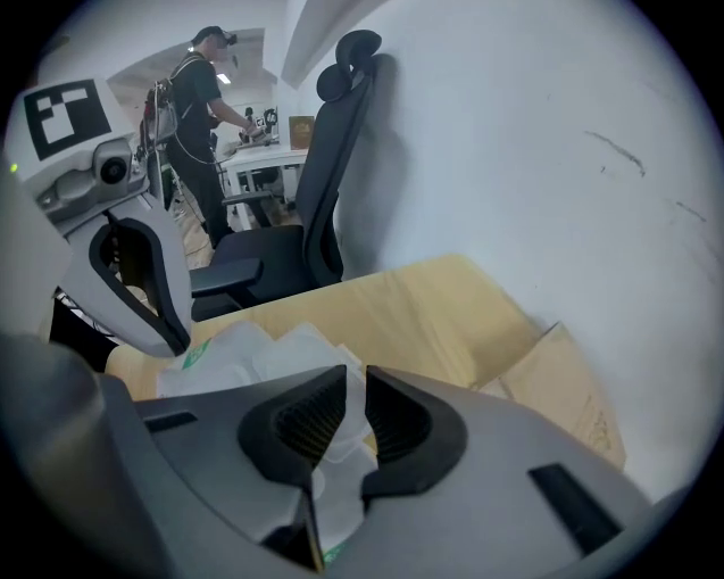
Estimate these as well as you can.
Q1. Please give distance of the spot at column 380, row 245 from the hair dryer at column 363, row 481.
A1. Not in the image

Q2. Which has the larger distance to the camera, the spot at column 206, row 271 or the pack at column 254, row 344?
A2. The spot at column 206, row 271

Q3. In this picture, how far from the camera is the spot at column 314, row 437?
A3. 0.069 m

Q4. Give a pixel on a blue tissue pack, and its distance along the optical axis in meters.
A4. Not in the image

Q5. Tell me the distance from the camera to the spot at column 268, row 333.
A5. 0.168 m

